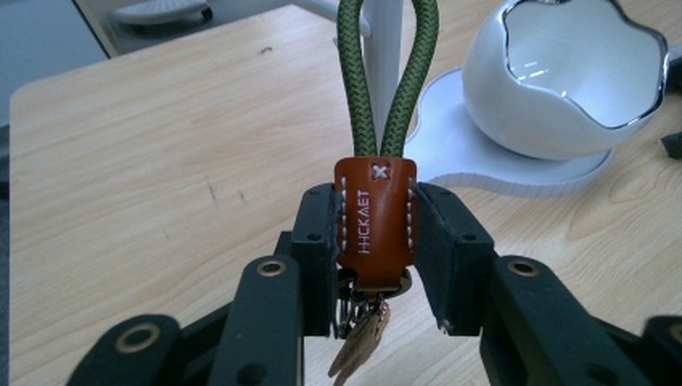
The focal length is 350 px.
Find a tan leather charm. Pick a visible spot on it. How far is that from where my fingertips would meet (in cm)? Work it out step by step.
Where the fingertips would meet: at (370, 216), depth ≈ 11.4 cm
Tan leather charm: at (375, 180), depth ≈ 9.5 cm
Ahead = object depth - fingertip depth = 9.5 - 11.4 = -1.9 cm
Right of the fingertips ≈ 0.0 cm
Down from the fingertips ≈ -1.1 cm
Total distance = √(ahead² + right² + down²) = √((-1.9)² + 0.0² + (-1.1)²) = 2.2 cm
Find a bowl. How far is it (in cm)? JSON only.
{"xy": [565, 71], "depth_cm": 29.2}
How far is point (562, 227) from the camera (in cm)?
25.5
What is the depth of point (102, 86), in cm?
39.3
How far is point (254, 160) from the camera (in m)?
0.308
